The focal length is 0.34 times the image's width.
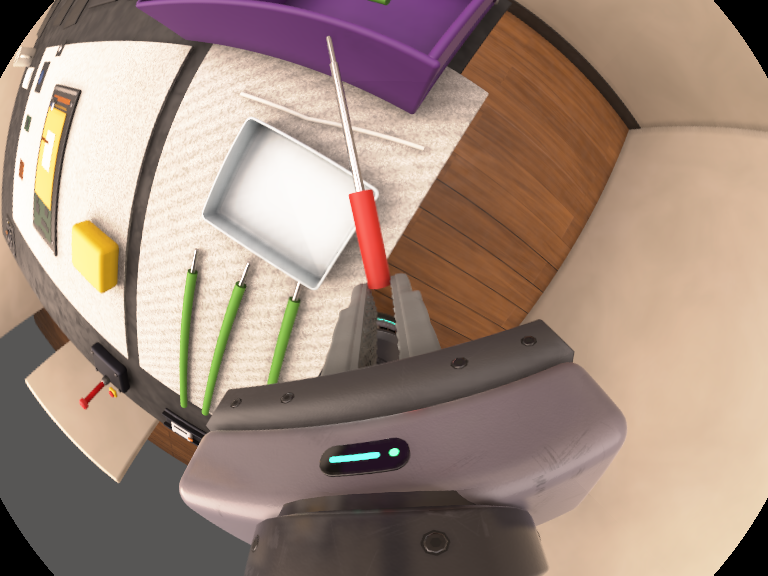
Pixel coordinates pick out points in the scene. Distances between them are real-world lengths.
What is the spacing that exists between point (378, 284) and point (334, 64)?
15.6 cm

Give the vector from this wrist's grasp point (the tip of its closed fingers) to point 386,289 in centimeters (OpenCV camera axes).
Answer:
(1.1, 0.2, 92.5)

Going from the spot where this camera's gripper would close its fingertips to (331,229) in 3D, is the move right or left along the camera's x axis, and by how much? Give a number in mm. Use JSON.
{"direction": "left", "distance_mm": 60}

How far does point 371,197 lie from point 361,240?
28mm

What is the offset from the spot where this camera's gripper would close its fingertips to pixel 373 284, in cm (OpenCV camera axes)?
(-0.7, -0.7, -1.5)

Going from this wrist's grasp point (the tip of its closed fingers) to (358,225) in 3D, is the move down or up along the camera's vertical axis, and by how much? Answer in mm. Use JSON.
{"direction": "up", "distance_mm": 43}

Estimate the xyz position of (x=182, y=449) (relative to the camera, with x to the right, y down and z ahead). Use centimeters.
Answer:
(-199.5, 159.9, 171.8)

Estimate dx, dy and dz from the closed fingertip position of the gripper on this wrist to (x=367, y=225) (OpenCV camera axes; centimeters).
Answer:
(-1.0, -4.3, -2.7)

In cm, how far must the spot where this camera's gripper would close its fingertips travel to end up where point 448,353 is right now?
11.7

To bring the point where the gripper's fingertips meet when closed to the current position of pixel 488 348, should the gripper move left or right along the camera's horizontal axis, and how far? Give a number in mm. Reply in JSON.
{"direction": "right", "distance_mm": 29}

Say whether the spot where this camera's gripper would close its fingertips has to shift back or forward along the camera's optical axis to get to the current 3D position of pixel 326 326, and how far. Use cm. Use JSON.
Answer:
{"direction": "forward", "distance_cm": 15.7}

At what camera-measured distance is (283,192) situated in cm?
27.4

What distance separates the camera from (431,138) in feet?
0.844

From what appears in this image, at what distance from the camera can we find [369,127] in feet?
0.827

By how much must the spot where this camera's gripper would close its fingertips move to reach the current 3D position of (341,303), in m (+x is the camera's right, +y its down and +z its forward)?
(-0.053, 0.015, 0.145)

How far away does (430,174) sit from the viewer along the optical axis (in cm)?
27.3

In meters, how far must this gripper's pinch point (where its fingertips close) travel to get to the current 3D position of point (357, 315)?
0.052

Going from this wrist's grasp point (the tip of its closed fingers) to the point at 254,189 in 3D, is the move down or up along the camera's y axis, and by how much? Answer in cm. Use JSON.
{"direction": "up", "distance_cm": 12.1}

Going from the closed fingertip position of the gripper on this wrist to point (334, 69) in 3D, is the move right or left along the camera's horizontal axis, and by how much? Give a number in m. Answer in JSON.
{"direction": "left", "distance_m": 0.033}
